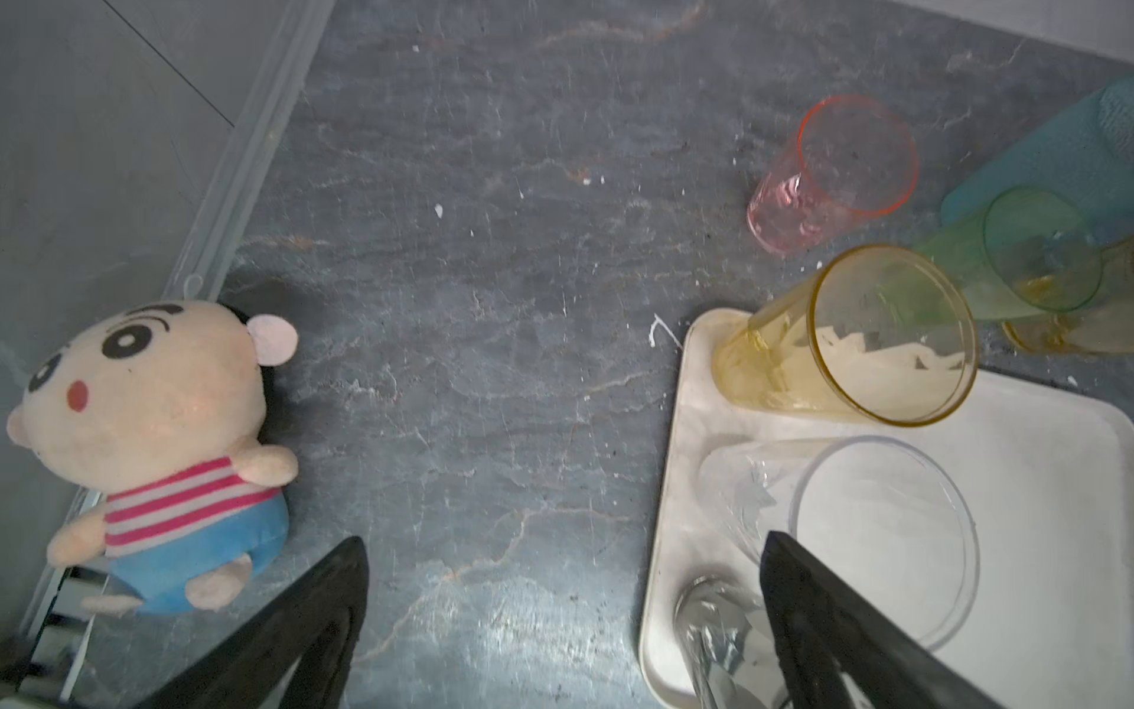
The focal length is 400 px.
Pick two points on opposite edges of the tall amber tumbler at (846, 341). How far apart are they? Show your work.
Actual span ~ 7.9 cm
Opposite edges: (839, 419), (855, 248)
Span in the image = sqrt((855 - 839)**2 + (419 - 248)**2) = 172 px
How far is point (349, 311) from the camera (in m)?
0.316
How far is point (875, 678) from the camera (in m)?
0.063
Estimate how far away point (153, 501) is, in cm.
22.1
